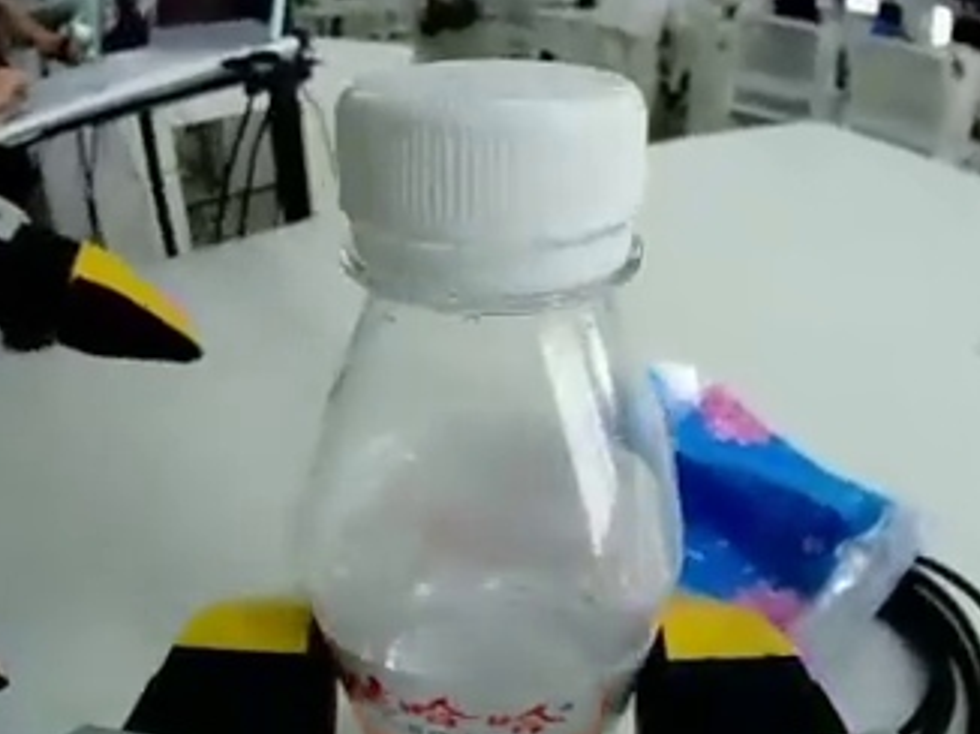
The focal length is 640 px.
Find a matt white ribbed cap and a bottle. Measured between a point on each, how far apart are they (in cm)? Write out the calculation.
Matt white ribbed cap: pixel (488, 172), depth ≈ 5.4 cm
Bottle: pixel (488, 518), depth ≈ 6.6 cm
Difference in the image plane ≈ 3.4 cm
Depth difference = 6.6 − 5.4 = 1.2 cm
Distance = √(difference in the image plane² + depth difference²) = √(3.4² + 1.2²) = 3.6 cm
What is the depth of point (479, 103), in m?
0.05
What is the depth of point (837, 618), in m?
0.15
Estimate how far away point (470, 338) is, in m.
0.06
